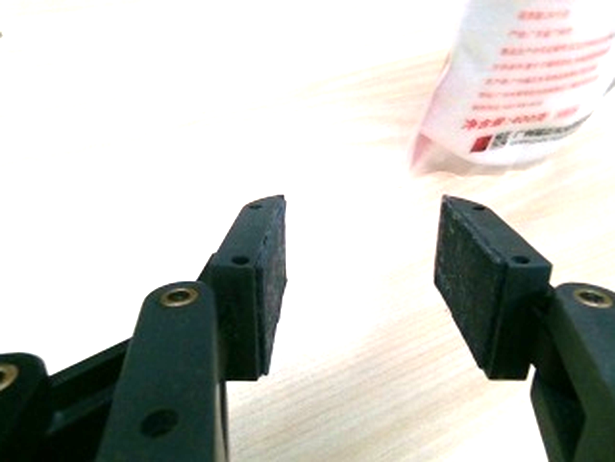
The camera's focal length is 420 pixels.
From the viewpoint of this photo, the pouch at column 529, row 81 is 0.142m away.
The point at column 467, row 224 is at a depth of 0.093m.
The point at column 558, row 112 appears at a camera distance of 0.162m.
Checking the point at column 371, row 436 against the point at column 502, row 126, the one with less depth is the point at column 371, row 436.
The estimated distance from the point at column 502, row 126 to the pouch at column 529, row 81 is 0.022m.
